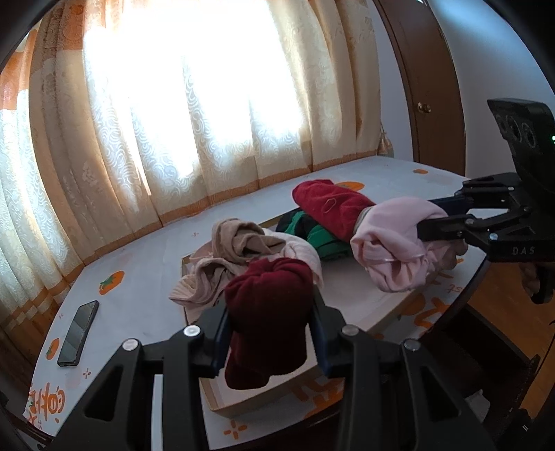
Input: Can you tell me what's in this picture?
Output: Two black robot grippers are handling crumpled clothes in and around a pale open box on a table with an orange-patterned cloth, with a dark phone-like device to the left and bright curtains behind.
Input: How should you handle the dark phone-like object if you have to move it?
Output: Grip it gently by its edges.
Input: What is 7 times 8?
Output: 56
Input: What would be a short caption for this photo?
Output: Robot grippers sorting crumpled clothes
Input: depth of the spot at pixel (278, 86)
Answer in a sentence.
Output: The depth is 50.2 centimeters.
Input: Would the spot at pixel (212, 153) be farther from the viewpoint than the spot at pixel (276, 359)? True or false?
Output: True.
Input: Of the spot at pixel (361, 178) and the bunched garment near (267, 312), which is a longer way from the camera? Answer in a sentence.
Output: The spot at pixel (361, 178) is further away.
